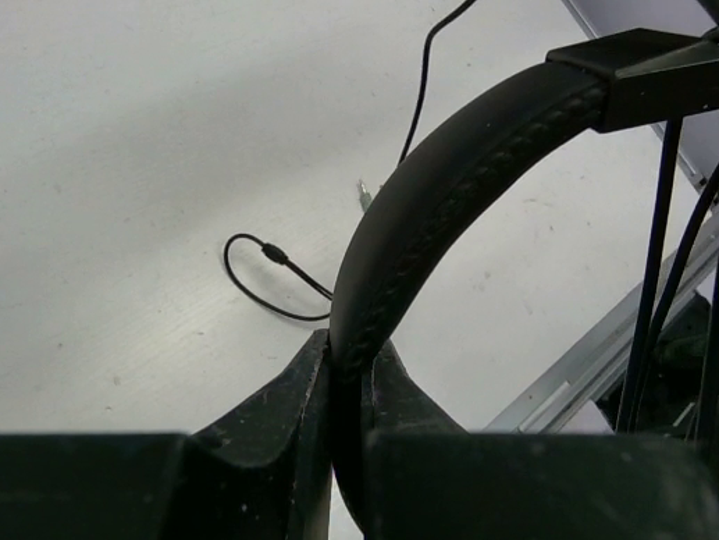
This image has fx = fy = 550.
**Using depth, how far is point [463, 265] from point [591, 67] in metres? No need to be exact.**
0.43 m

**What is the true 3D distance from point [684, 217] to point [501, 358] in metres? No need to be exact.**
0.33 m

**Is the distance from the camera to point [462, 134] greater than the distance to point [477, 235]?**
no

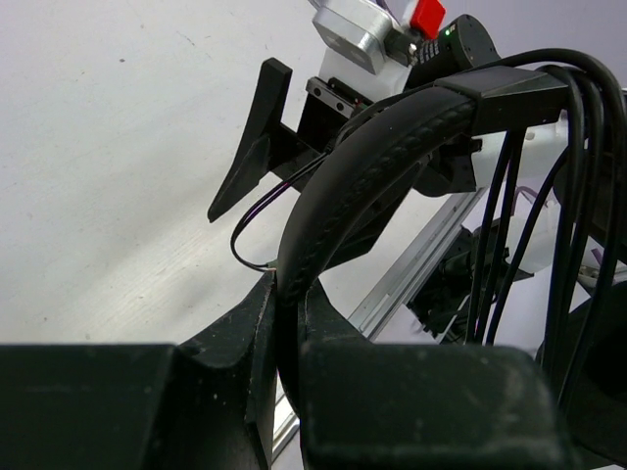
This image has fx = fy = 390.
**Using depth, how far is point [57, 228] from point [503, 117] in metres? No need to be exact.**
0.47 m

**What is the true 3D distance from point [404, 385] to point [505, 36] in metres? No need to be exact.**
0.76 m

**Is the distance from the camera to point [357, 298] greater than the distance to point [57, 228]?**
yes

